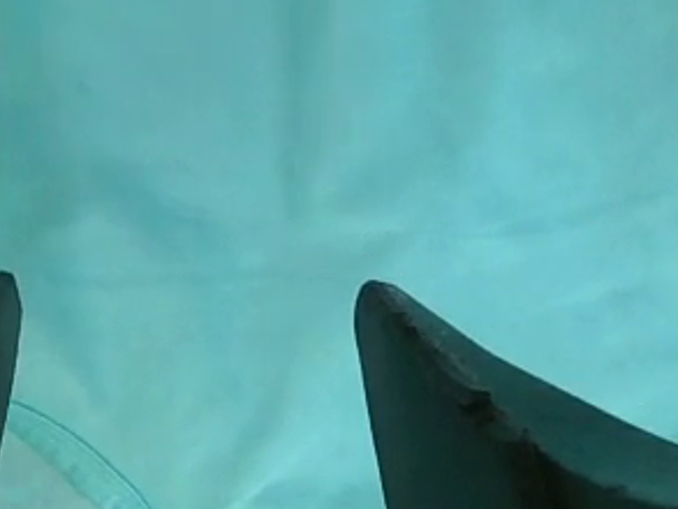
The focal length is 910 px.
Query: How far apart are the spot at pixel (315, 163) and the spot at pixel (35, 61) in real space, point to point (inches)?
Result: Roughly 3.9 in in a straight line.
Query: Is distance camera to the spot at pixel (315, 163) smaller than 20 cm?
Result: No.
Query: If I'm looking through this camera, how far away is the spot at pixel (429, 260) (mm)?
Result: It's about 335 mm away.
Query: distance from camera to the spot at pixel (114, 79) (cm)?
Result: Approximately 27.4 cm.
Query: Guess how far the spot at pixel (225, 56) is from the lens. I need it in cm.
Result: That's 28.9 cm.
